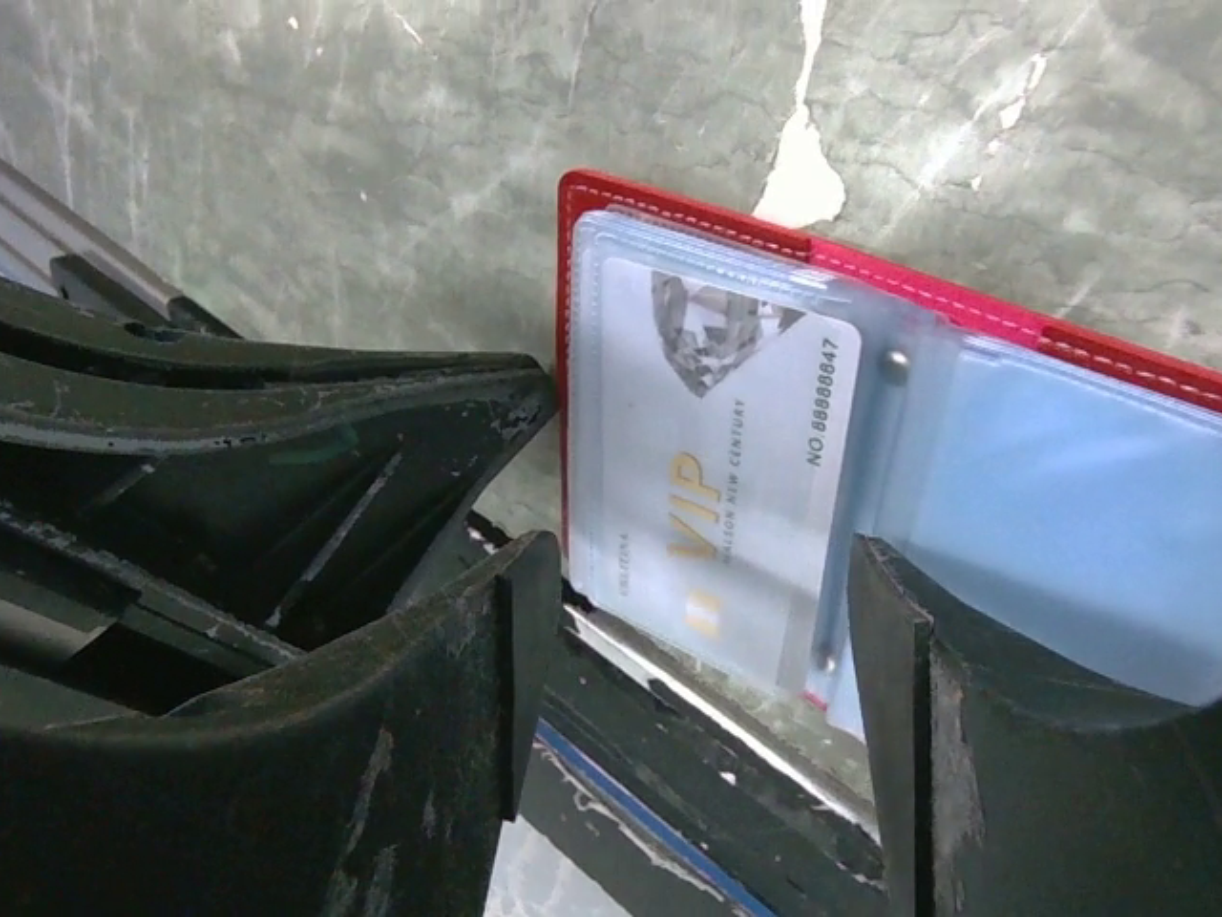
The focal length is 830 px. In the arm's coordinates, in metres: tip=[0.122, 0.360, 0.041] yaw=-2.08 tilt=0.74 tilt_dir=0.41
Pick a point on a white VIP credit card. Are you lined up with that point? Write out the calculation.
White VIP credit card: at (711, 363)
Going straight down, the gripper lands at: (765, 514)
Offset right in the picture ~ -0.011 m
Offset up in the picture ~ 0.030 m
Picture right, in the arm's axes = (cos(yaw), sin(yaw)) = (cos(-2.08), sin(-2.08)) = (-0.487, -0.873)
Picture up, in the arm's axes = (-sin(yaw), cos(yaw)) = (0.873, -0.487)
Move = offset right * picture right + offset up * picture up = -0.011 * (-0.487, -0.873) + 0.030 * (0.873, -0.487) = (0.032, -0.005) m
Target = tip + move = (0.122, 0.360) + (0.032, -0.005) = (0.154, 0.355) m
Distance to move = sqrt(0.032**2 + (-0.005)**2) = 0.032 m
Lined up (within 0.02 m)? 0.032 >= 0.02, so no
